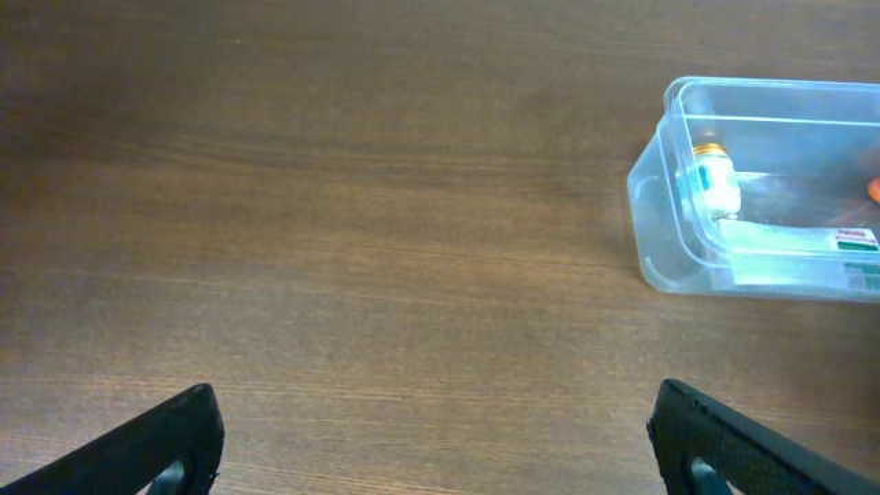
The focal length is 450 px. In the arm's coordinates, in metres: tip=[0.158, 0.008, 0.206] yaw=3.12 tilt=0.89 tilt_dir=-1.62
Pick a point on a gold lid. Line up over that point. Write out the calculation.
Gold lid: pixel (707, 149)
Where the gripper would land: (425, 438)
Gap right in the image ≈ 0.215 m
Gap up in the image ≈ 0.211 m
Image right, in the arm's axes = (cos(yaw), sin(yaw)) = (cos(3.12), sin(3.12)) = (-1.000, 0.022)
Image up, in the arm's axes = (-sin(yaw), cos(yaw)) = (-0.022, -1.000)
Move = gap right × image right + gap up × image up = 0.215 × (-1.000, 0.022) + 0.211 × (-0.022, -1.000) = (-0.220, -0.206) m
New position = tip + move = (0.158, 0.008) + (-0.220, -0.206) = (-0.062, -0.198) m
Length of the move = √((-0.220)² + (-0.206)²) = 0.301 m
Lined up to begin with (within 0.02 m)? 0.301 ≥ 0.02, so no
